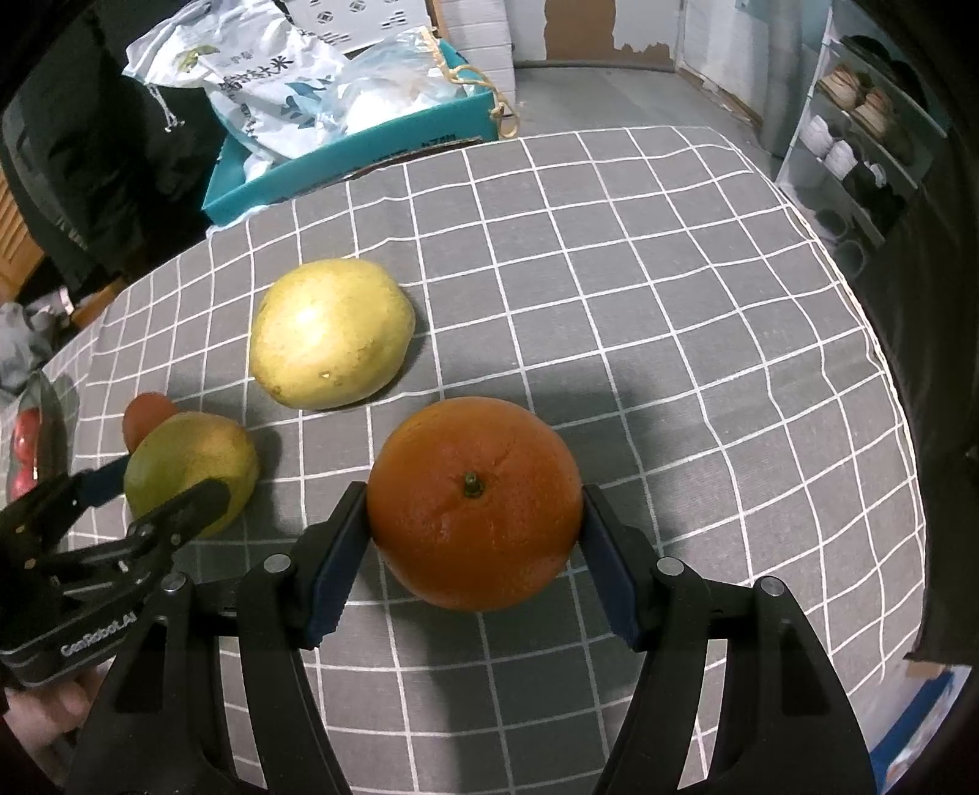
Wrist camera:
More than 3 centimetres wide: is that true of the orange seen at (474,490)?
yes
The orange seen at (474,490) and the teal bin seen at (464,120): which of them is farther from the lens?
the teal bin
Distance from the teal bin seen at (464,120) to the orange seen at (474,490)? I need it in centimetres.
approx. 39.1 centimetres
